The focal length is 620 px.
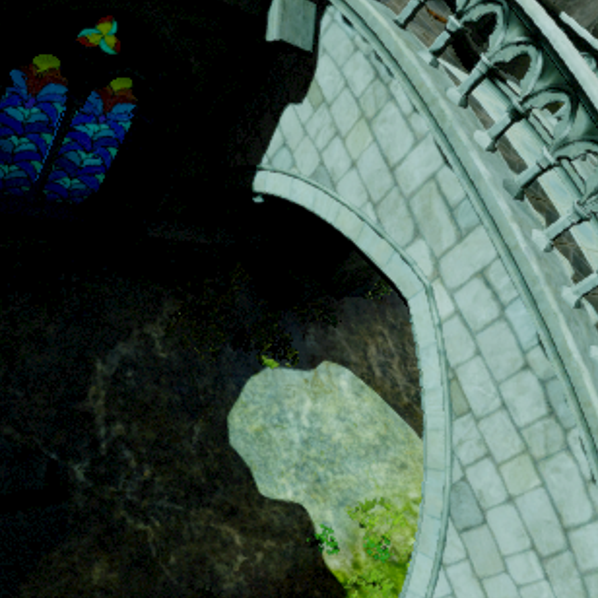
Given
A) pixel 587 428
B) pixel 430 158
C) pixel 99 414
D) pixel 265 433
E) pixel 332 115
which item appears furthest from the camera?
pixel 265 433

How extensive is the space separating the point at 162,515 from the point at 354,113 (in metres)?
6.81

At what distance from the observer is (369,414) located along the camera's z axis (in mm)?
13680

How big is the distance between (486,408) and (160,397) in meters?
6.34

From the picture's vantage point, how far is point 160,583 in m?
9.20

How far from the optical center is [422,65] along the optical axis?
24.6ft

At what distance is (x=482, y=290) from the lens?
264 inches

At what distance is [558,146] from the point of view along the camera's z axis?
20.9 feet

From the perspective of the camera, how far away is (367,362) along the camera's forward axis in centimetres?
1488

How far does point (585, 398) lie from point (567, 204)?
13.2ft

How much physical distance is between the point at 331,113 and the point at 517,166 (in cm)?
254

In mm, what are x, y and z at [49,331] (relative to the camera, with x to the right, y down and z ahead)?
(-4085, 627, 10659)

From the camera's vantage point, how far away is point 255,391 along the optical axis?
12471mm

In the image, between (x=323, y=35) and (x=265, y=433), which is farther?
(x=265, y=433)

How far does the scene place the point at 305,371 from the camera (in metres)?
13.5

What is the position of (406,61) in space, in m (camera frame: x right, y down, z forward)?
(1.25, -2.58, 7.50)

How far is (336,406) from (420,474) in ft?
7.79

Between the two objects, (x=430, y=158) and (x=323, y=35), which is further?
(x=323, y=35)

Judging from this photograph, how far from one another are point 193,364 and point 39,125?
21.9 meters

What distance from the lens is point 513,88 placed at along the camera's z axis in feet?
32.7

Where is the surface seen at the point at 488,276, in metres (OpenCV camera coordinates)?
(2.05, -0.20, 6.69)

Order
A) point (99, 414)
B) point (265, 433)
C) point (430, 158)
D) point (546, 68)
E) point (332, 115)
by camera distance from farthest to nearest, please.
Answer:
1. point (265, 433)
2. point (99, 414)
3. point (332, 115)
4. point (430, 158)
5. point (546, 68)

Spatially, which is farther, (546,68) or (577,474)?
(546,68)
